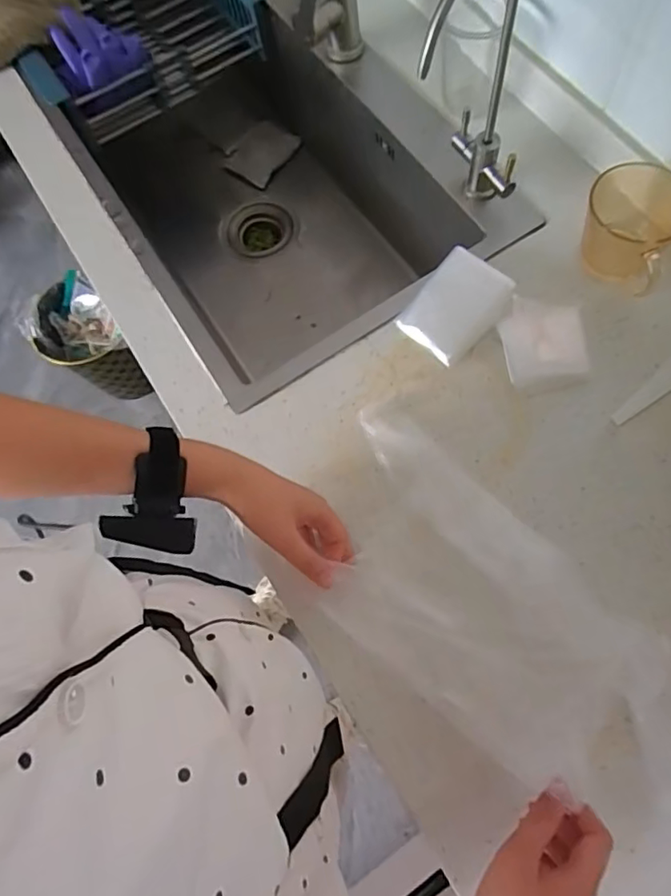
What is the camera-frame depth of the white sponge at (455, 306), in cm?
60.0
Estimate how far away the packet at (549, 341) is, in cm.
58.0
